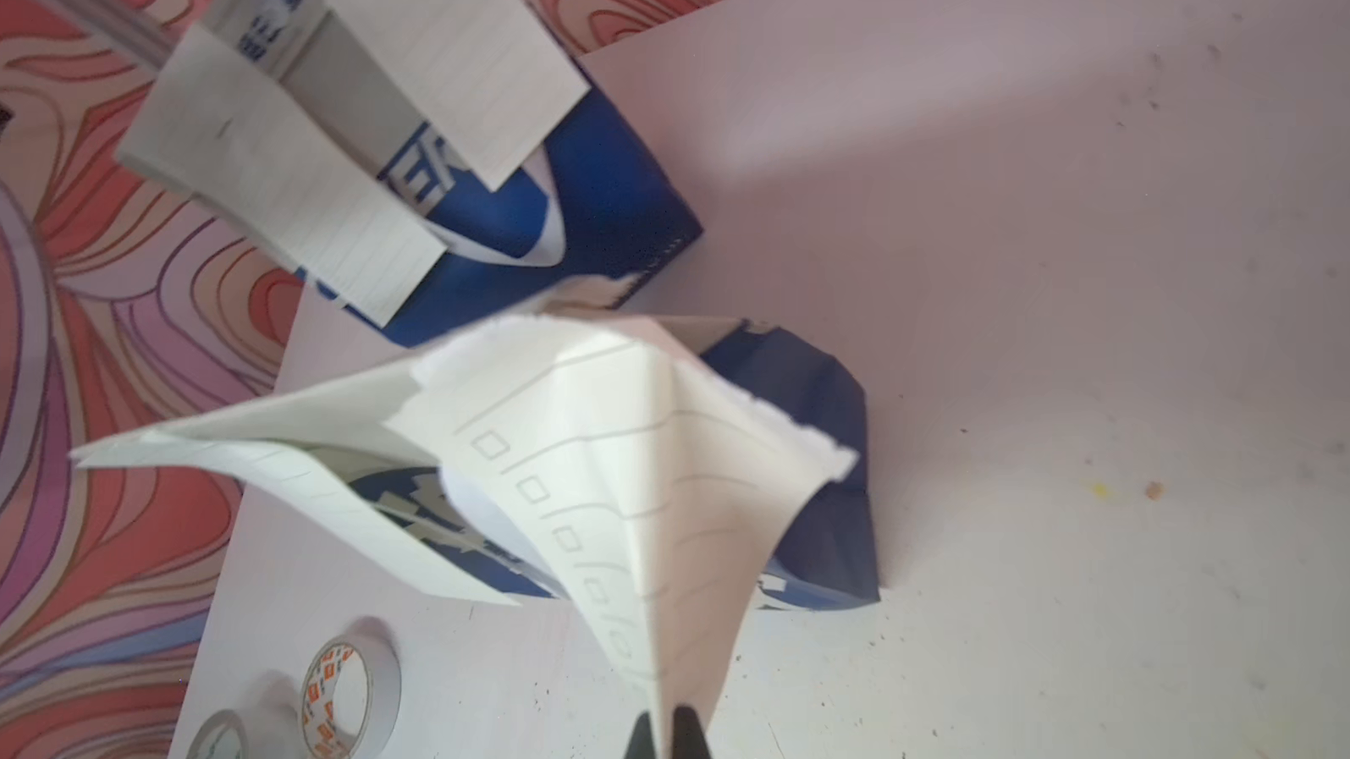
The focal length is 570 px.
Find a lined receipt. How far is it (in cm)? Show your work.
Pixel: (223, 136)
Edge pixels: (253, 237), (321, 131)
Apparent size = √((321 − 253)² + (237 − 131)²) = 126 px
Actual size ≈ 7.0 cm
Distance = focal length × actual size / apparent size = 570 × 7.0 / 126 = 31.7 cm
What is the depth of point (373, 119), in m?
0.306
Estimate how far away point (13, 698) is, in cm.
52.9
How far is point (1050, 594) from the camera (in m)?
0.273
